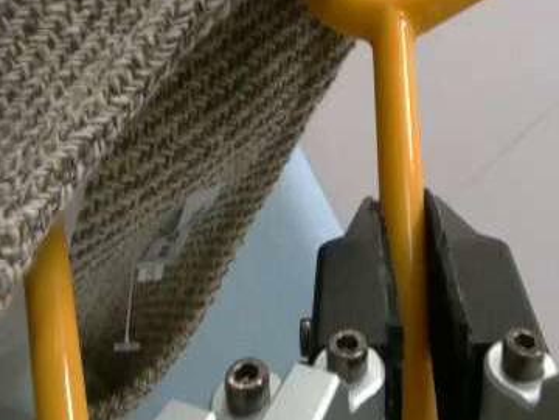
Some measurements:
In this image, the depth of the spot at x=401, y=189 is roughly 0.12 metres.
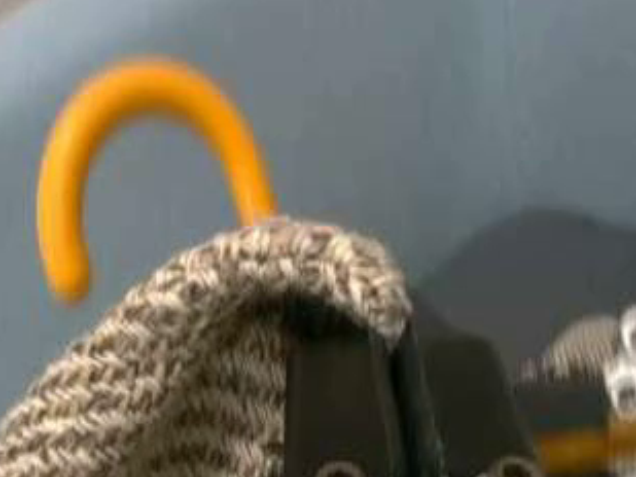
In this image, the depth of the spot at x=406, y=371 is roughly 0.12 metres.
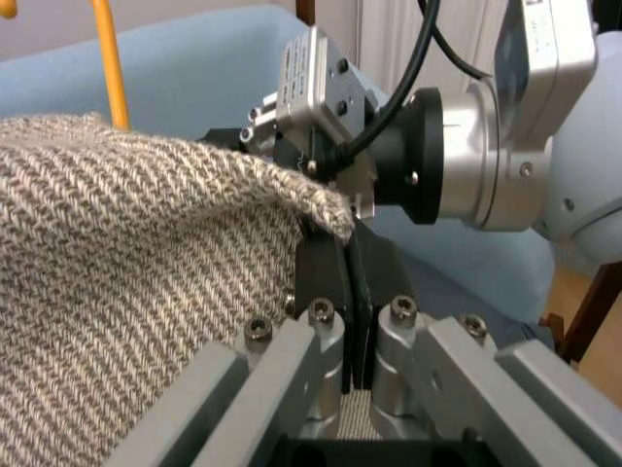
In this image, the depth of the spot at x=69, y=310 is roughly 0.12 metres.
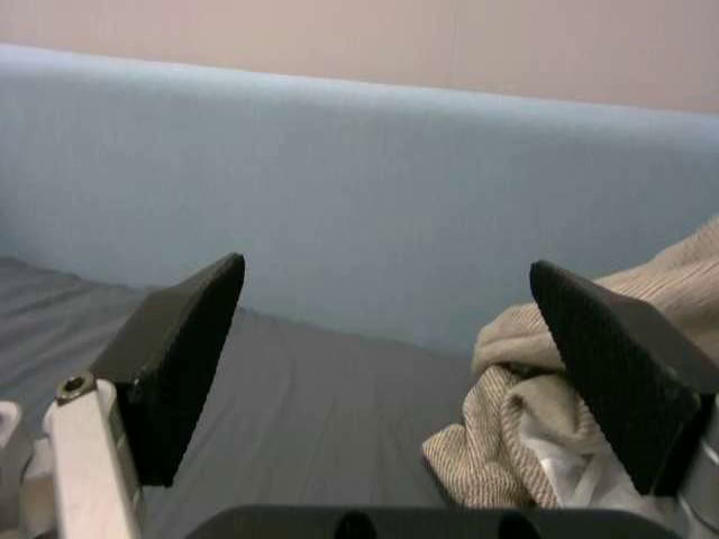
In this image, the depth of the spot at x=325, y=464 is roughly 0.40 metres.
